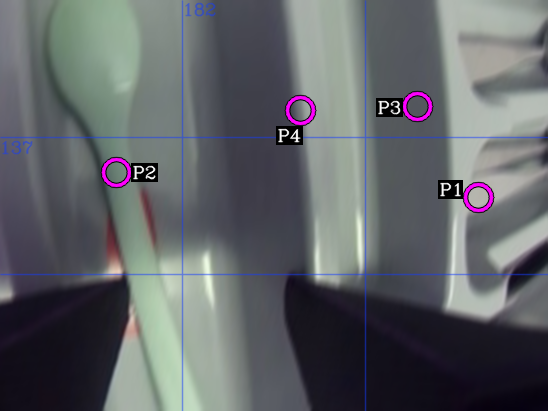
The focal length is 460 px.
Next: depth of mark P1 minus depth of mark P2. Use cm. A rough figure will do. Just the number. 9
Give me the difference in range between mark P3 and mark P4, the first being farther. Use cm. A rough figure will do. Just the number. 3
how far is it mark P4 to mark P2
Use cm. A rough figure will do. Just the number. 5
